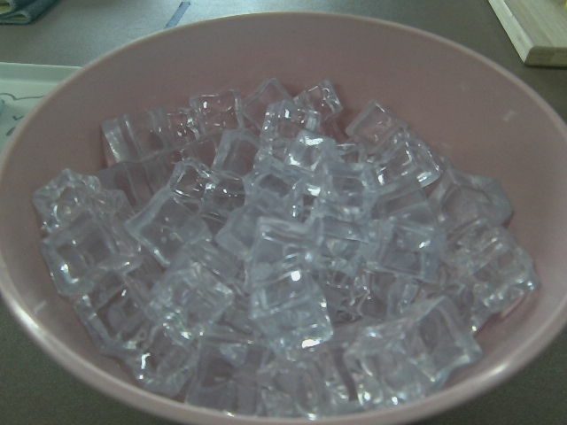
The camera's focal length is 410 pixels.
quick q: the spot at pixel (x=13, y=322) under 9 centimeters from the cam?

nope

Which is the more distant of the spot at pixel (x=337, y=228) and the spot at pixel (x=398, y=358)?

the spot at pixel (x=337, y=228)

The spot at pixel (x=333, y=189) is how far from the camera in cm? No need to be exact.

about 17 centimeters

